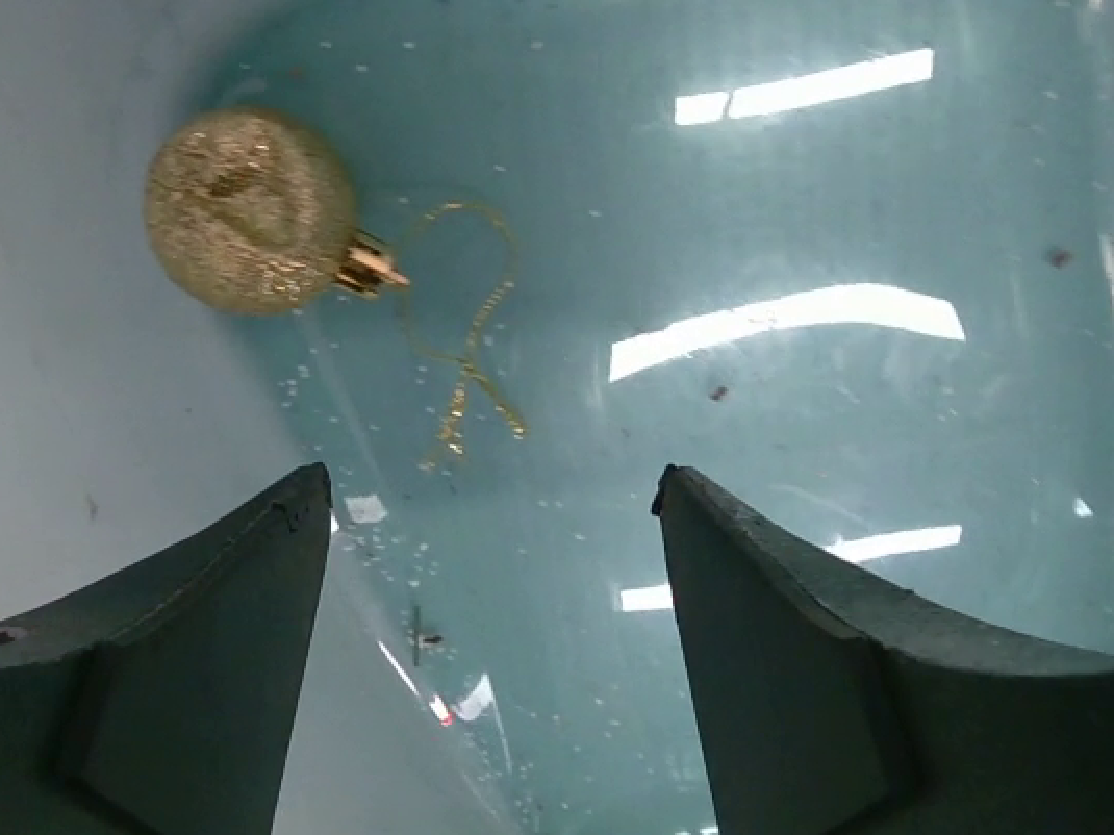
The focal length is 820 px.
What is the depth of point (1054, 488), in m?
0.199
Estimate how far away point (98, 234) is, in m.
0.172
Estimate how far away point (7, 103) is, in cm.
16.0
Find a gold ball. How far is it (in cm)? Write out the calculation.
Position in the image: (250, 196)
Edges: (146, 210), (355, 210)
Size in the image = 355 − 146 = 209 px
Real size ≈ 3.7 cm
Distance from the camera = focal length × real size / size in the image = 820 × 3.7 / 209 = 14.5 cm
